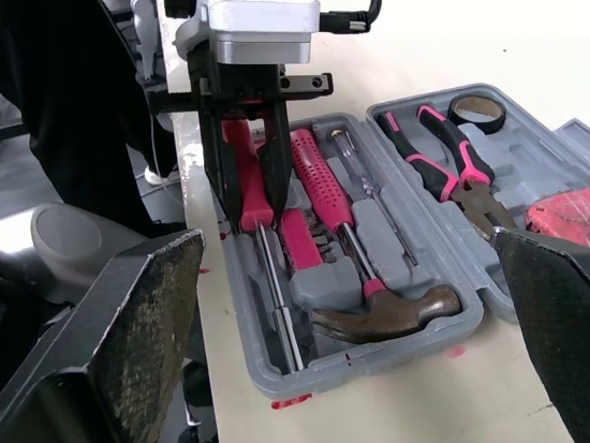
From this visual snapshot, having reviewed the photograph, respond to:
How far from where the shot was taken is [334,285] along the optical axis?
0.227 m

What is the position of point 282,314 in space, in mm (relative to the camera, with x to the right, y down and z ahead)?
(-7, 49, 222)

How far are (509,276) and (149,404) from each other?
7.9 centimetres

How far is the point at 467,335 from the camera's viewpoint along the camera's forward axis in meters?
0.205

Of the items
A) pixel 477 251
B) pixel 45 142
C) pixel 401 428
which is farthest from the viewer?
pixel 45 142

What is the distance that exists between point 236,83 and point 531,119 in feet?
0.736

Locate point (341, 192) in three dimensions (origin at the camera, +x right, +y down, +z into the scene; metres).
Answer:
(0.030, -0.020, 0.274)

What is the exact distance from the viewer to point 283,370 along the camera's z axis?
0.666 ft

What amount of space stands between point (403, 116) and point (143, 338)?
12.05 inches

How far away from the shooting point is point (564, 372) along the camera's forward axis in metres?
0.073

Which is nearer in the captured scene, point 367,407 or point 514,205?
point 367,407

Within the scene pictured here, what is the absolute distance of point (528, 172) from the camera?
280 millimetres

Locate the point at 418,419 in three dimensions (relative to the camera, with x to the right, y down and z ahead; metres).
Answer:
(0.057, 0.092, 0.192)

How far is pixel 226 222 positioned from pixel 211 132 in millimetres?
55

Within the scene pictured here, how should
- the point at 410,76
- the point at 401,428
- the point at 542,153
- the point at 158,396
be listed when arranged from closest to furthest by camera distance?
the point at 158,396 → the point at 401,428 → the point at 542,153 → the point at 410,76

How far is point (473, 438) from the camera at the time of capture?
0.608 feet

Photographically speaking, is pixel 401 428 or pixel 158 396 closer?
pixel 158 396

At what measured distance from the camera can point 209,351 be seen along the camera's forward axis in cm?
22.2

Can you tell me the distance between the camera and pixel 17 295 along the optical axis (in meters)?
0.323

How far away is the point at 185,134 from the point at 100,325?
31.9cm

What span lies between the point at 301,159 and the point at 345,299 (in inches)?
4.51

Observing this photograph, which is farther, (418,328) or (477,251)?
(477,251)

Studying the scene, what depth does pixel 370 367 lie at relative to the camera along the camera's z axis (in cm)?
19.9
